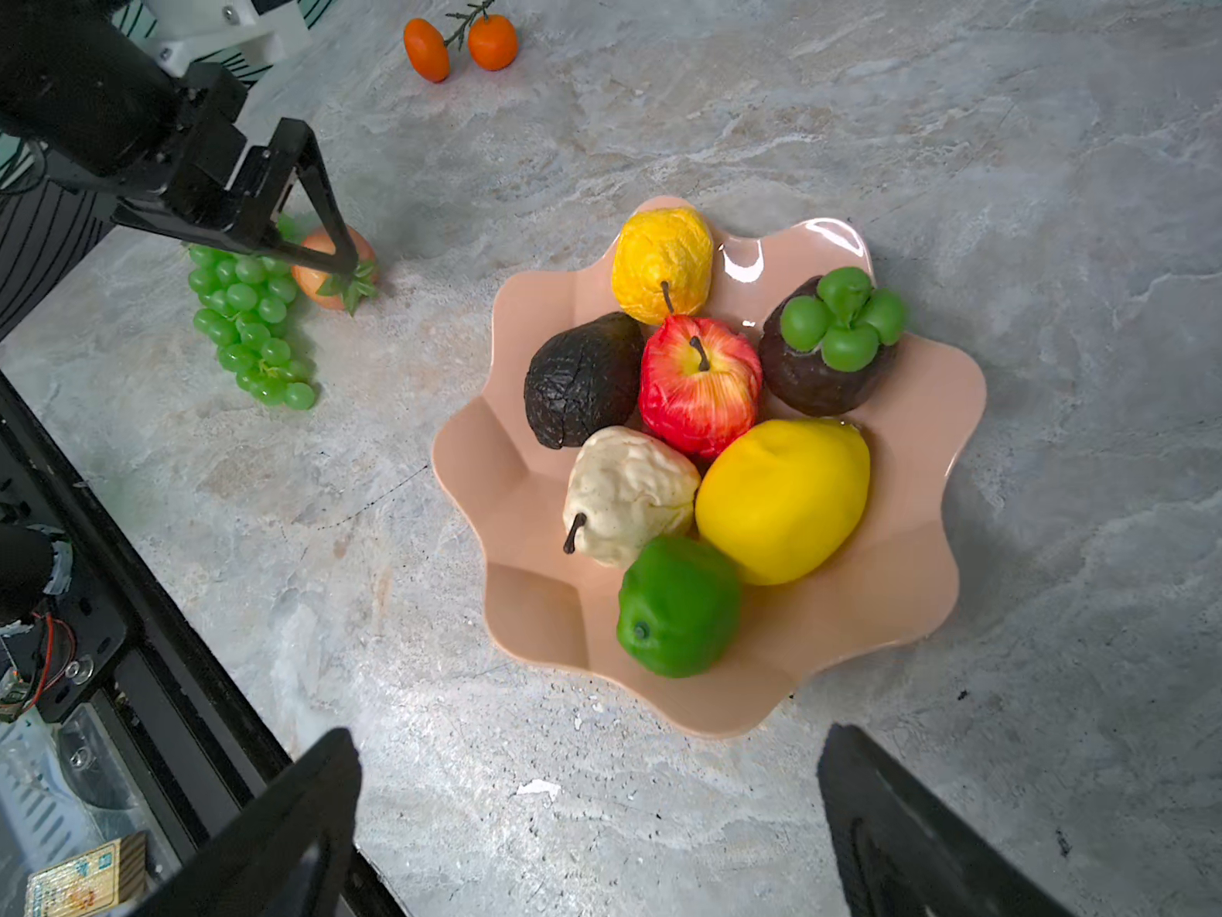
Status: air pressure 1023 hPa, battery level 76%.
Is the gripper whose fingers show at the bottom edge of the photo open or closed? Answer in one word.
Open

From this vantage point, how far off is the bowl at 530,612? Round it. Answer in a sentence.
The camera is separated from the bowl at 530,612 by 24 cm.

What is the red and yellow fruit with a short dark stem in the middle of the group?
An apple

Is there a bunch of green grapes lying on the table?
Yes, there is.

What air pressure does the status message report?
The reported air pressure is 1023 hPa.

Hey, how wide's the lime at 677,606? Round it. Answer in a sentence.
The width of the lime at 677,606 is 5 cm.

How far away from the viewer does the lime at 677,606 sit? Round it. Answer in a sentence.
The camera's distance to the lime at 677,606 comes out to 20 cm.

